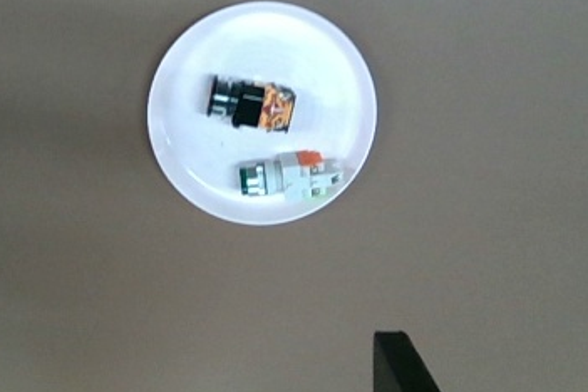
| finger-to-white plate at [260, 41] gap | 377 millimetres. |
